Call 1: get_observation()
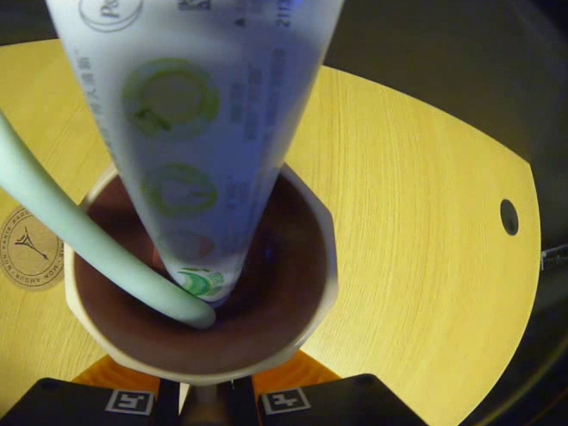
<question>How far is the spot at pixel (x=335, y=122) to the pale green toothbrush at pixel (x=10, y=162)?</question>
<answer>roughly 27.4 cm</answer>
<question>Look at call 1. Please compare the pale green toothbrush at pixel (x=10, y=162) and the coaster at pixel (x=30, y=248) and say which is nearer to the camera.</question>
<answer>the pale green toothbrush</answer>
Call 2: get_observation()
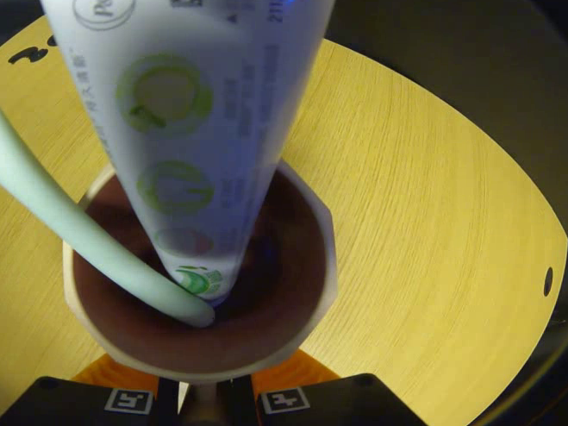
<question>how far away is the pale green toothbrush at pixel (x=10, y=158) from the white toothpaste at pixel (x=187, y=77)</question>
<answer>roughly 4.9 cm</answer>
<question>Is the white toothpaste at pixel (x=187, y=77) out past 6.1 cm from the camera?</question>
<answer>no</answer>
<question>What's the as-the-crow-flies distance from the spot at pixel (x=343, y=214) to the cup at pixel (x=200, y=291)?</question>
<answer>roughly 13.9 cm</answer>
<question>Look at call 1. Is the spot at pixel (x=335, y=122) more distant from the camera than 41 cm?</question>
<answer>no</answer>
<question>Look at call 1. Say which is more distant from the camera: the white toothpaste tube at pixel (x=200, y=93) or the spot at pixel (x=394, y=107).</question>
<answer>the spot at pixel (x=394, y=107)</answer>
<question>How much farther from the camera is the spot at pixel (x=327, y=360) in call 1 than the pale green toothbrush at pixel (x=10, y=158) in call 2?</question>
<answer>16.0 cm</answer>
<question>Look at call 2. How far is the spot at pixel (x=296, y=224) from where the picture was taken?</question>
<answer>roughly 10.2 cm</answer>
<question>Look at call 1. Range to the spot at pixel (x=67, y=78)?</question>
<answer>roughly 21.6 cm</answer>
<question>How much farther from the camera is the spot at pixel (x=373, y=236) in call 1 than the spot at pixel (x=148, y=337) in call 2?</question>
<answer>15.9 cm</answer>
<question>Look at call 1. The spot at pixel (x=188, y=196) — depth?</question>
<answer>roughly 5.7 cm</answer>
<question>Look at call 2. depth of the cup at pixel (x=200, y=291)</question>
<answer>roughly 9.8 cm</answer>
